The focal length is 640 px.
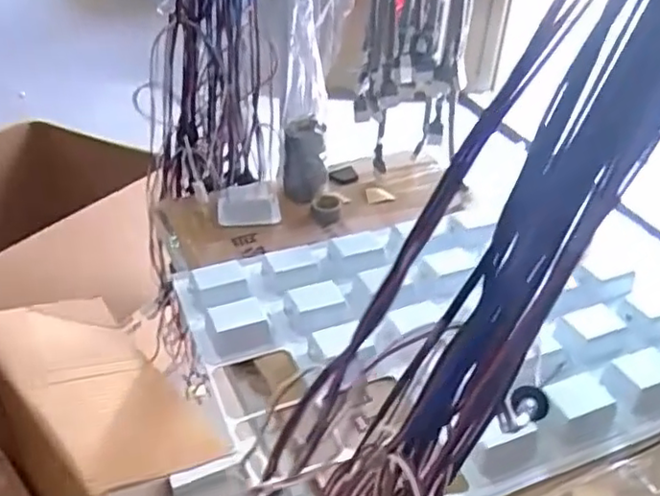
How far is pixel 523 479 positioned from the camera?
1.758 feet

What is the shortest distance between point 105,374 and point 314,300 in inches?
13.78

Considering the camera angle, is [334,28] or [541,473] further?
[334,28]

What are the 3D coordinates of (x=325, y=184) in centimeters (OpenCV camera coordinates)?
(-0.6, -8.5, 86.3)

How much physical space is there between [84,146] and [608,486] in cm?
104.5

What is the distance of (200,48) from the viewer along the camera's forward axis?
2.640 feet

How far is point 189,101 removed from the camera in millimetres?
782

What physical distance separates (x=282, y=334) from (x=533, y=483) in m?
0.27

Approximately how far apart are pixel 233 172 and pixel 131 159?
382 mm

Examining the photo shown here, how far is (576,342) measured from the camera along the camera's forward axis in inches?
24.84

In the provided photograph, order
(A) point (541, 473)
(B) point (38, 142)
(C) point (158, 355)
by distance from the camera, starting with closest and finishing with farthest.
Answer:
(A) point (541, 473) → (C) point (158, 355) → (B) point (38, 142)

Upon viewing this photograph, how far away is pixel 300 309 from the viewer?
65.5 cm

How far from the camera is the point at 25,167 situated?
46.90 inches

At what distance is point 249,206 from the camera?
80.0 centimetres

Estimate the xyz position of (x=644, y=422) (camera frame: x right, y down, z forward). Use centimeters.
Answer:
(27.8, 15.4, 57.8)

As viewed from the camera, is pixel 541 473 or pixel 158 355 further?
pixel 158 355

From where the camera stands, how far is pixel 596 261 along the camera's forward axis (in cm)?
73.7

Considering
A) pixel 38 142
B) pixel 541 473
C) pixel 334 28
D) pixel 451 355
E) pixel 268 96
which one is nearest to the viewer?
pixel 451 355

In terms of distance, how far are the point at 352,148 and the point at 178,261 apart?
11.73 inches

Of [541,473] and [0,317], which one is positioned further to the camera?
[0,317]

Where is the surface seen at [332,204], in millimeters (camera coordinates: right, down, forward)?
(3, -56, 831)

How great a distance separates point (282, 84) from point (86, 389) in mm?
472

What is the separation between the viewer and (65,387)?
0.80 m
